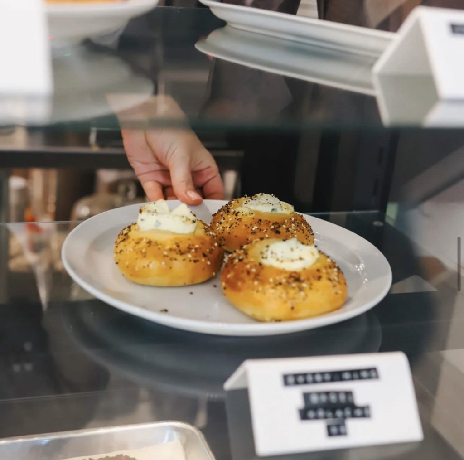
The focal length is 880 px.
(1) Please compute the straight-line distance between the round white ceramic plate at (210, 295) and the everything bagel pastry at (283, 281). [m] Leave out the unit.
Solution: 0.075
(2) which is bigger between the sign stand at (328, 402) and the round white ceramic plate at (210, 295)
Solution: round white ceramic plate
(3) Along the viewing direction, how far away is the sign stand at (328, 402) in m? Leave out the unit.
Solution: 0.574
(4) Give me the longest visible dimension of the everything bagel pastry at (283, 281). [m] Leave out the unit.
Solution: 0.094
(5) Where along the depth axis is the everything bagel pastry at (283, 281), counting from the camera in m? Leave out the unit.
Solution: 0.659
